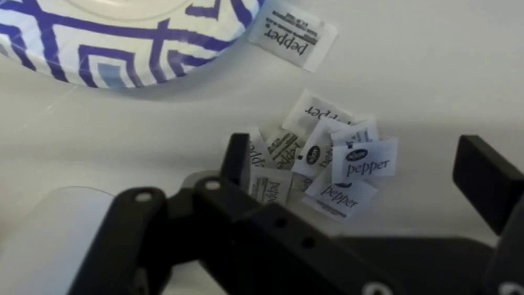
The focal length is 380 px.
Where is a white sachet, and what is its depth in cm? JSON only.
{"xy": [363, 160], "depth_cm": 21.8}
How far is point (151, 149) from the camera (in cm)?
22.6
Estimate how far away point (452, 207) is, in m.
0.230
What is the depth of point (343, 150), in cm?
21.3
